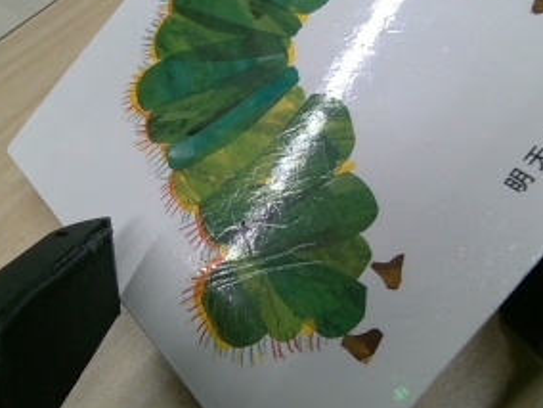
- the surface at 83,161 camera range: 11.1cm.
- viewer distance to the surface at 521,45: 7.9cm.
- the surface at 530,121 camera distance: 7.4cm.
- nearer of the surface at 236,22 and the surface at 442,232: The surface at 442,232.
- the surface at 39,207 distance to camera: 13.7cm.
